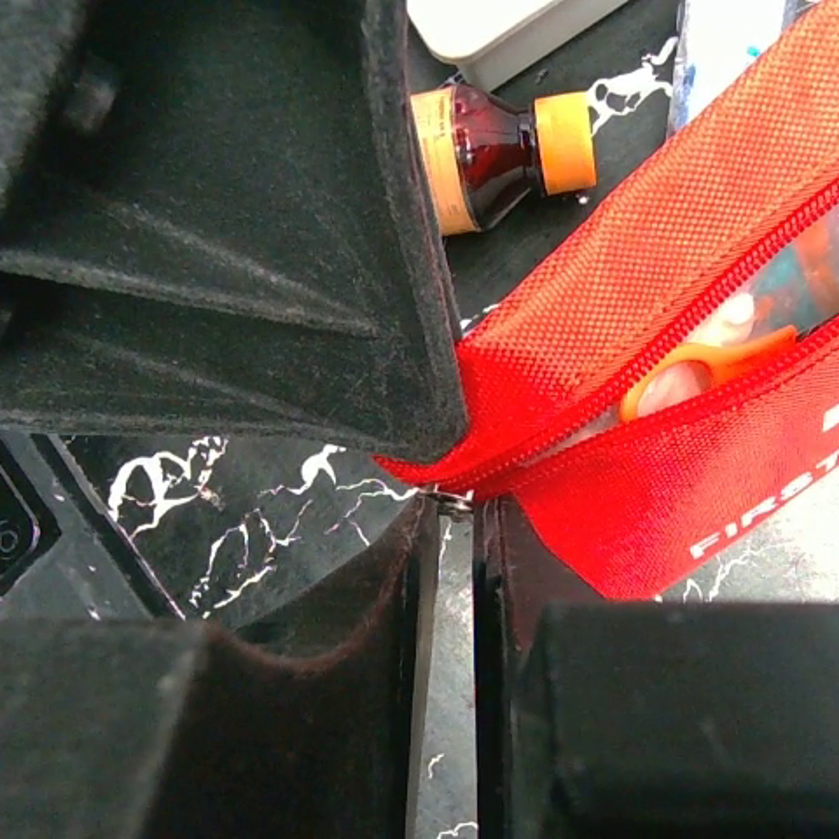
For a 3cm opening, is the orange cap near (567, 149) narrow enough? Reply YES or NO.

YES.

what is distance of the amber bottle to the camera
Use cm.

20.5cm.

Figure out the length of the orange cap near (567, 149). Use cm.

2.7cm.

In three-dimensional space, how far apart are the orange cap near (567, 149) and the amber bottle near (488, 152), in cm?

2.4cm.

